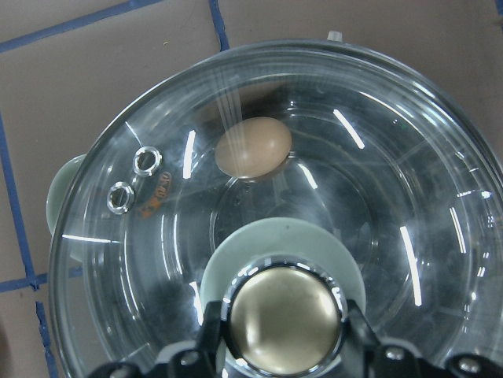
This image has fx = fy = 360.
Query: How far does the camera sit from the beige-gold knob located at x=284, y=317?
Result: ~13.6 centimetres
